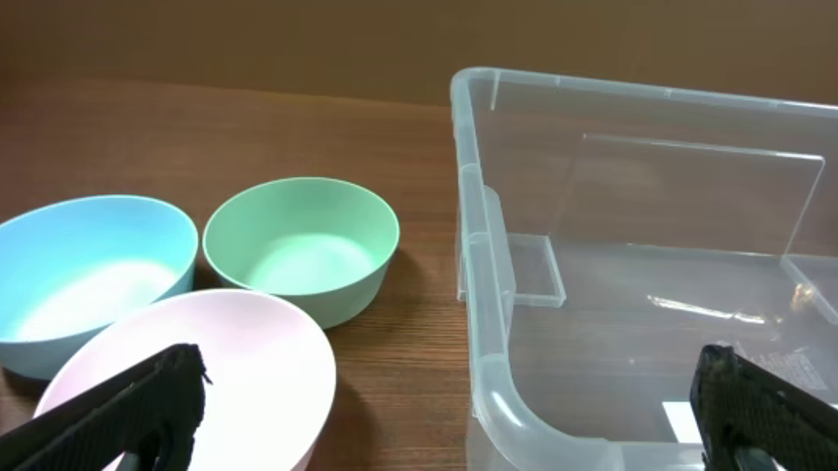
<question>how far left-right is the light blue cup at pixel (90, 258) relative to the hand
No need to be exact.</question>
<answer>Left 9 inches.</answer>
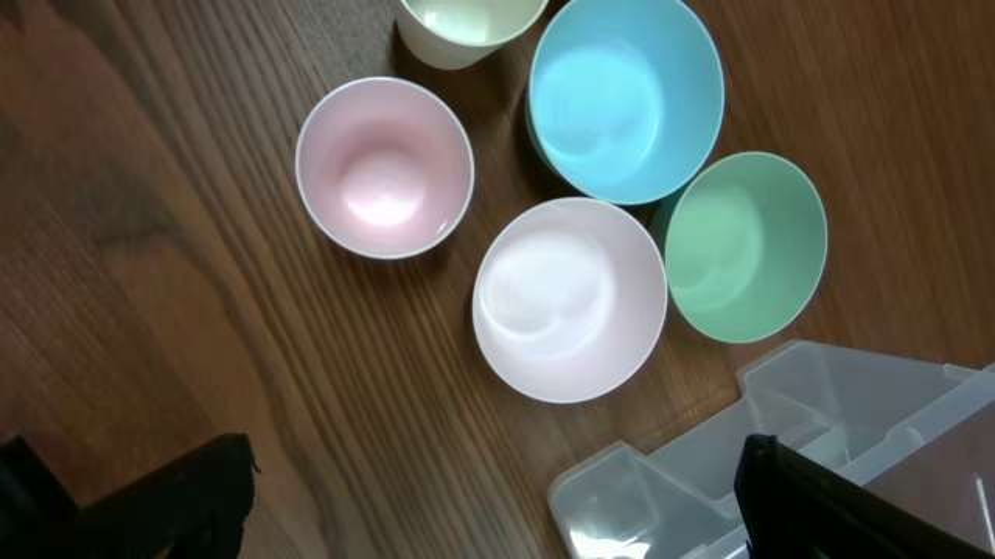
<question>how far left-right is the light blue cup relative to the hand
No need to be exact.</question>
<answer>Right 3 inches.</answer>
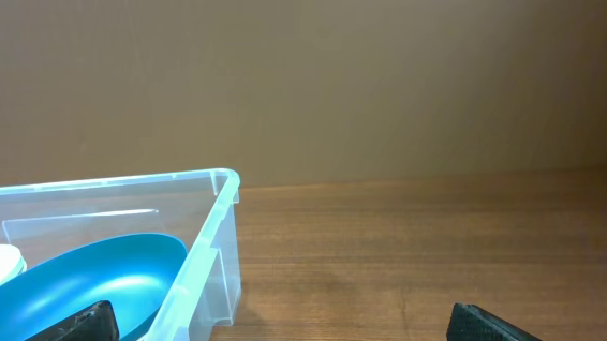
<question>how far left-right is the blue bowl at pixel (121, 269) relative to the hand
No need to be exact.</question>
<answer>Left 7 inches.</answer>
